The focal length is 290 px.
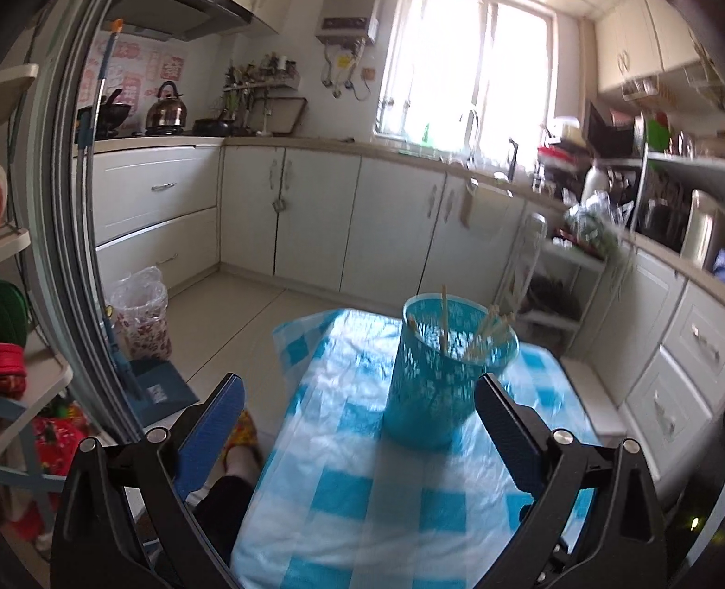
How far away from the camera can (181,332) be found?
1001mm

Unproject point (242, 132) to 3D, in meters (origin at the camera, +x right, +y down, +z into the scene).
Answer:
(-0.698, -0.950, 1.366)

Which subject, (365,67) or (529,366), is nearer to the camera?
(529,366)

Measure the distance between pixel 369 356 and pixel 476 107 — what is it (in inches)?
67.61

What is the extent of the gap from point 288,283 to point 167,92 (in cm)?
126.7

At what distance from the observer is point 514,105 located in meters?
1.320

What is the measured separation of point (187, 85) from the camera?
3.951ft

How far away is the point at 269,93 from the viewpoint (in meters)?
1.469

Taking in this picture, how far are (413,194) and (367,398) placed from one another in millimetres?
973

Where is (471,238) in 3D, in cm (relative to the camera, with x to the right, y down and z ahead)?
(47.1, -24.0, 115.5)

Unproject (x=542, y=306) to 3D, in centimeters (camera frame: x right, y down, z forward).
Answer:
(72.7, 4.6, 98.8)

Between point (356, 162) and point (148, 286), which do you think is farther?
point (356, 162)

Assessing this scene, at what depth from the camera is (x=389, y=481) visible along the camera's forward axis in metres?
0.259

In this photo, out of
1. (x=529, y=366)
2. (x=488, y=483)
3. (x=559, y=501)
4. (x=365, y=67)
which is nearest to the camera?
(x=559, y=501)

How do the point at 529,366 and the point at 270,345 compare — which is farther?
the point at 270,345

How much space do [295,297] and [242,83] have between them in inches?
58.18

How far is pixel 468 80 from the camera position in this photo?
1.326 m

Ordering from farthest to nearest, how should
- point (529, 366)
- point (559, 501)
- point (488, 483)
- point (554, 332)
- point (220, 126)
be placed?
point (220, 126), point (554, 332), point (529, 366), point (488, 483), point (559, 501)

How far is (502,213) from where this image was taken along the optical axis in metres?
0.978

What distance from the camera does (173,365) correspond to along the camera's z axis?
2.728 ft

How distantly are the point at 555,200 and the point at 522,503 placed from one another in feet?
3.938

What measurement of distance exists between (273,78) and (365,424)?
1934 millimetres

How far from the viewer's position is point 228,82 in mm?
1364
